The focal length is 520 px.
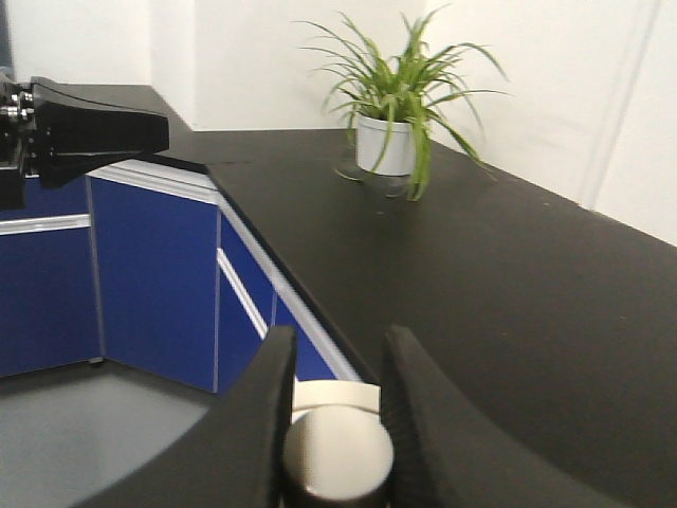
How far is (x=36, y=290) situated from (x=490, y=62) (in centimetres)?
135.4

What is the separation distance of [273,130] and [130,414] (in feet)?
3.000

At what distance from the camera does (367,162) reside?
1.241 m

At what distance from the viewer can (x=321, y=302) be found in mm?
702

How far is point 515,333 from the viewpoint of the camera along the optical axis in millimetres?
677

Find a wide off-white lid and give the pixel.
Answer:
[336, 397]

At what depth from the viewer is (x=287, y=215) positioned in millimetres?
956

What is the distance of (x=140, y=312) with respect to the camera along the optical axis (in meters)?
1.485

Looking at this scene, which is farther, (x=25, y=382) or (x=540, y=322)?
(x=25, y=382)

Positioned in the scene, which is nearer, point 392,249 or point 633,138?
point 392,249

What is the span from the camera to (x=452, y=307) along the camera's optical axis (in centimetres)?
72.0

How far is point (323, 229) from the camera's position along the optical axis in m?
0.918

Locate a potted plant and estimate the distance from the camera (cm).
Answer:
(386, 138), 114.6 cm

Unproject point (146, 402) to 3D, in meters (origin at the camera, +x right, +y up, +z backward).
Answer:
(-0.572, -0.488, -1.539)

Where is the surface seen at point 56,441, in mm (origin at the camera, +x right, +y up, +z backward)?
(-758, -546, -1393)

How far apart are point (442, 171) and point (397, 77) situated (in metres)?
0.274

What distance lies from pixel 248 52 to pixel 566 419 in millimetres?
1198

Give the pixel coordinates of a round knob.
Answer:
[339, 457]

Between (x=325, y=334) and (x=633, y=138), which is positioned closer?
(x=325, y=334)

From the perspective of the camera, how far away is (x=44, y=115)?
283 millimetres
